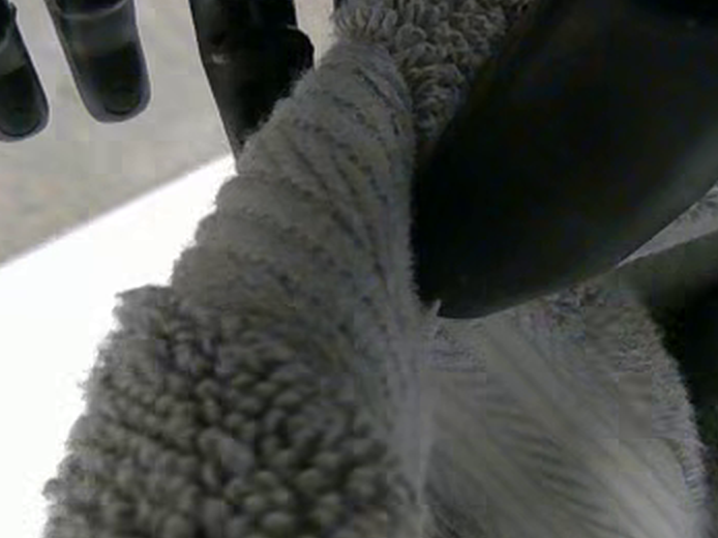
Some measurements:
Tell me how far into the scene the surface at (137, 123) sits, measured from the camera. 69.1 cm from the camera.
The surface at (19, 270) farther than the surface at (100, 288) by? 10.9 cm farther.
At what distance from the camera does the surface at (15, 313) appear? 55.7 cm, roughly.
Tell me how far into the scene the surface at (63, 249) sits, measured from the camera. Its depth is about 65.3 cm.
Find the depth of the surface at (164, 94). Around 69.4 cm.
How far does the camera sit from the surface at (32, 278)? I'd say 61.6 cm.
Checking: how far is the surface at (164, 94) from the surface at (32, 278)? It comes to 19.1 cm.
What's the straight distance from the surface at (15, 313) over to the surface at (63, 249)? Approximately 10.7 cm.
